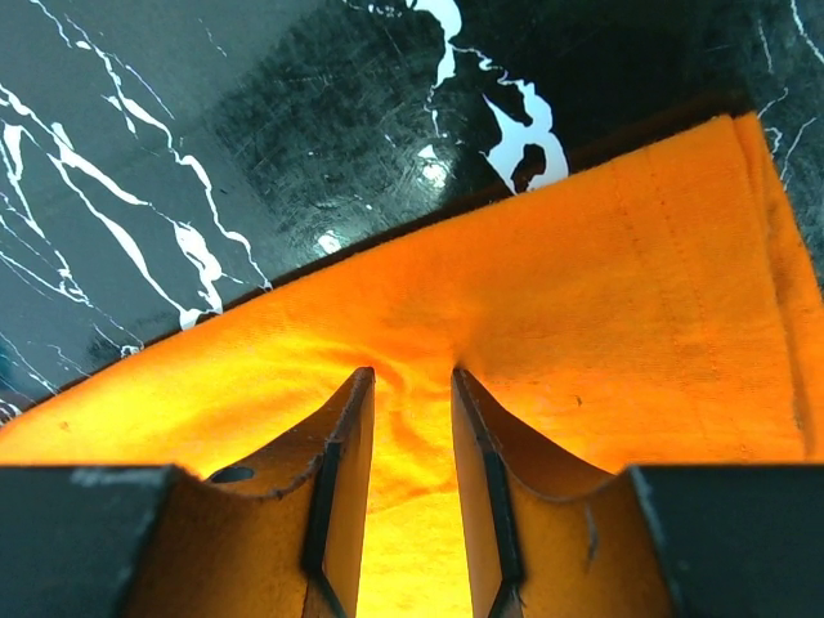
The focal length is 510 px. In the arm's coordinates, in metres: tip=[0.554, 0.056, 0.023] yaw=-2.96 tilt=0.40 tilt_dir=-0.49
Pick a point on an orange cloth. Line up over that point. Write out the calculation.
Orange cloth: at (634, 303)
Going straight down, the gripper lands at: (416, 369)
Error right in the picture ≈ 0.054 m
Error up in the picture ≈ 0.036 m
Picture right, in the arm's axes = (cos(yaw), sin(yaw)) = (cos(-2.96), sin(-2.96)) = (-0.984, -0.181)
Picture up, in the arm's axes = (-sin(yaw), cos(yaw)) = (0.181, -0.984)
Move = error right * picture right + error up * picture up = 0.054 * (-0.984, -0.181) + 0.036 * (0.181, -0.984) = (-0.047, -0.045) m
Target = tip + move = (0.554, 0.056) + (-0.047, -0.045) = (0.507, 0.011) m
Length of the move = sqrt((-0.047)^2 + (-0.045)^2) = 0.065 m
Lined up to begin with (within 0.02 m)? 0.065 >= 0.02, so no
